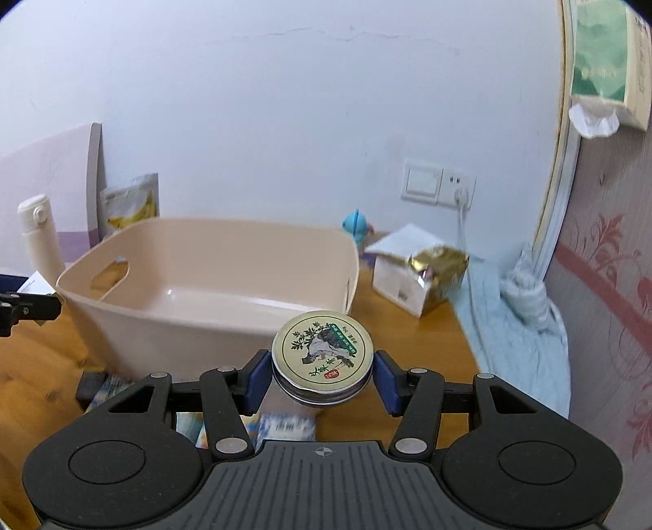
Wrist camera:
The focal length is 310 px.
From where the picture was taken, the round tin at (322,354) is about 5 inches away.
